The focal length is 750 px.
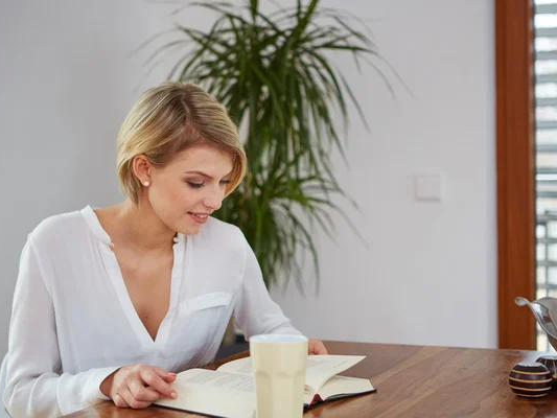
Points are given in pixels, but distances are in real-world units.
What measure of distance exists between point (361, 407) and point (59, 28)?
210 cm

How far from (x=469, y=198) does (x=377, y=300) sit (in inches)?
22.1

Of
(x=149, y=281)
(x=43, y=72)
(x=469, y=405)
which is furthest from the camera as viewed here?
(x=43, y=72)

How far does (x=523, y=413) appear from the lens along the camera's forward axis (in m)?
1.12

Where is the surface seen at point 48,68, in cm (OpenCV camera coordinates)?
(-84, -51, 271)

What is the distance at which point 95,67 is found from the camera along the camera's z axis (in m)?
2.97

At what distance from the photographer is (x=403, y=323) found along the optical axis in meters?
3.03

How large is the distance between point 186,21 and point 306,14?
2.78ft

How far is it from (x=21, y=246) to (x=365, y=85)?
1.47m

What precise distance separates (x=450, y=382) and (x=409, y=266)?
5.64 ft

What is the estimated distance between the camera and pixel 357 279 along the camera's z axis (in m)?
3.08

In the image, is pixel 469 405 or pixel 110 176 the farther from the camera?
pixel 110 176

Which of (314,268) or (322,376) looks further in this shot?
(314,268)

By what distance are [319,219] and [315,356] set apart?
1353 millimetres

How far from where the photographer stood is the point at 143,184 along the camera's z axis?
164 centimetres

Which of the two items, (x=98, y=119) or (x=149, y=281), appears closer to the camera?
(x=149, y=281)

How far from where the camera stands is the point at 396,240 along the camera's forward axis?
3017 millimetres

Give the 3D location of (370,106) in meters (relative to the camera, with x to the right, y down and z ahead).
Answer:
(0.38, -0.42, 3.04)

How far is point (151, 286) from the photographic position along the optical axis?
5.34 feet

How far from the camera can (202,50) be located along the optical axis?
2.66m

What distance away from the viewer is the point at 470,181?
290 centimetres

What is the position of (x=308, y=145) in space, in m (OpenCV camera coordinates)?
(0.11, -0.22, 2.63)

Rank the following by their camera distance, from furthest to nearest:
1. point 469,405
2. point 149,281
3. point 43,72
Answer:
point 43,72 > point 149,281 > point 469,405
